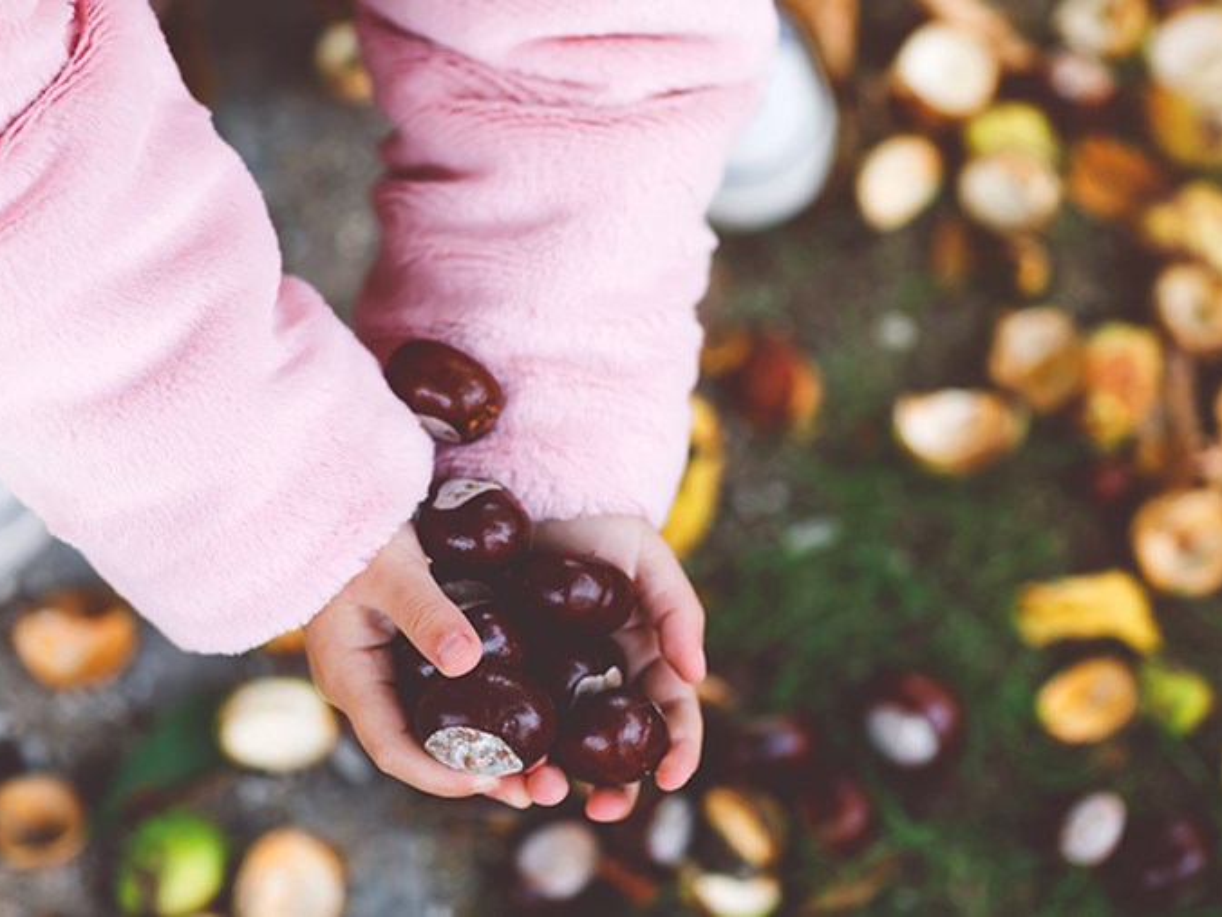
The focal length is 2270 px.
The distance from the camera to the scattered nut shell at (1089, 612) is 70.8 cm.
Looking through the camera, the chestnut at (487, 722) is about 51.3 cm away.
Measured from the camera, the pale nut shell fragment at (958, 429) is 72.6 cm away.
